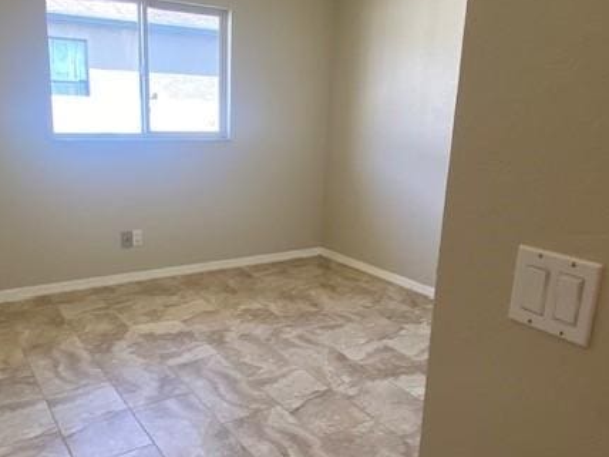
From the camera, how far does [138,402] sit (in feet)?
7.73

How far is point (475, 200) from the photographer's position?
2.63 feet

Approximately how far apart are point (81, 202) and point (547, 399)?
3540mm

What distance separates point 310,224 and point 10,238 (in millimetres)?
2550

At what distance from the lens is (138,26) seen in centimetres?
373

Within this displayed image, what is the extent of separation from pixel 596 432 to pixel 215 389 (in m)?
2.06

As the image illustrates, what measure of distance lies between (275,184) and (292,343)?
1885mm

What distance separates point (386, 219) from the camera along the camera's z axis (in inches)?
171

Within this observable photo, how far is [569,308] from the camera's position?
2.30ft

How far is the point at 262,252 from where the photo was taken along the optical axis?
15.3ft

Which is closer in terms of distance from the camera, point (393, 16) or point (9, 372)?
point (9, 372)

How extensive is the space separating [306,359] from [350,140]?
2327 mm

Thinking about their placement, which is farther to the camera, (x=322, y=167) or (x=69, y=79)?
(x=322, y=167)

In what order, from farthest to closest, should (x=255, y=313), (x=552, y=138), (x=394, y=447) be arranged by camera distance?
(x=255, y=313)
(x=394, y=447)
(x=552, y=138)

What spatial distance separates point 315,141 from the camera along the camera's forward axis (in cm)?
477

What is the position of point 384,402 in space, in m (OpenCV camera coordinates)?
(0.38, 0.82, 2.48)

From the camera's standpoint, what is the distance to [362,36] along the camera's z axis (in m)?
4.39

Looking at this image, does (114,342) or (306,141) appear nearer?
(114,342)

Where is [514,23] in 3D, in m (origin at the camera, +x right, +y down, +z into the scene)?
(0.28, -0.27, 0.72)

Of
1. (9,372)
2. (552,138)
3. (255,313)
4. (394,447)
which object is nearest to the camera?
(552,138)

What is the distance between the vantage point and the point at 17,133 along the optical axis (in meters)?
3.33

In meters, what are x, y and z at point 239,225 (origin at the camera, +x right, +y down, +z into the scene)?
(-0.56, -0.02, 4.47)

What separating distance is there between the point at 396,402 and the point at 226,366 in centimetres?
89
